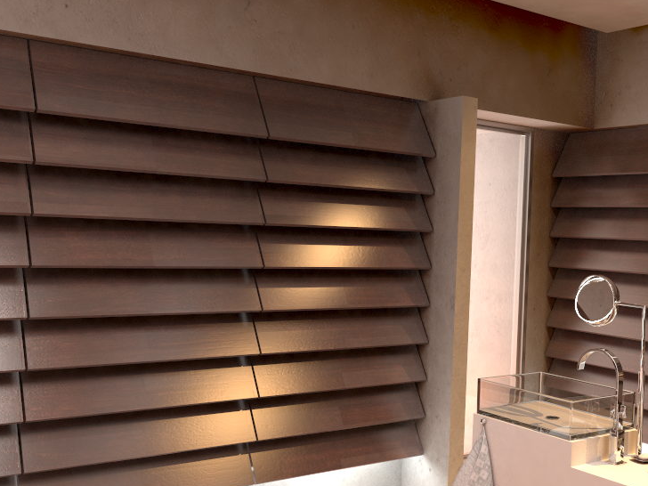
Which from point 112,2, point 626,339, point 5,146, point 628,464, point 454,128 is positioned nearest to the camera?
point 628,464

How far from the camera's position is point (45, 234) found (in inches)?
117

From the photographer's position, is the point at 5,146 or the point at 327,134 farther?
the point at 327,134

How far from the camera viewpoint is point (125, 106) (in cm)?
309

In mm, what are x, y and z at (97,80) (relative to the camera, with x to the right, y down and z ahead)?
(-885, -635, 3081)

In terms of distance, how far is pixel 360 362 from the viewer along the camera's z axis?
151 inches

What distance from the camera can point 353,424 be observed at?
3.76m

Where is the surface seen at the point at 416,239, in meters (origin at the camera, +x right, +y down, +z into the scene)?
(0.47, -0.02, 4.03)

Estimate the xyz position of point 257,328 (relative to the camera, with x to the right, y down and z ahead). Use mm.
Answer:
(-294, 376, 3503)

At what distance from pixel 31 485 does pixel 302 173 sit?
168cm

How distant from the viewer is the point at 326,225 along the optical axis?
362 centimetres

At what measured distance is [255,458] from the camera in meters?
3.51

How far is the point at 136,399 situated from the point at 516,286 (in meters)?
2.63

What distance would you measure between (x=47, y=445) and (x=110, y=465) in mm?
291

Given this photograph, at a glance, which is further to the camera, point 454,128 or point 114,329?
point 454,128

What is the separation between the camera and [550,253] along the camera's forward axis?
5.02 metres

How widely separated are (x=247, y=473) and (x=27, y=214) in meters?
1.46

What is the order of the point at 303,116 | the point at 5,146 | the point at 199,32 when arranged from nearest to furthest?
the point at 5,146, the point at 199,32, the point at 303,116

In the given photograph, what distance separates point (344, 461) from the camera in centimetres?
375

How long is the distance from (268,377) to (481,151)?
200 cm

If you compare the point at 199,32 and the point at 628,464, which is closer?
the point at 628,464

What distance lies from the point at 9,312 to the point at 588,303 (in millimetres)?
2086

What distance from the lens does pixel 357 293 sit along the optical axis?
378 cm
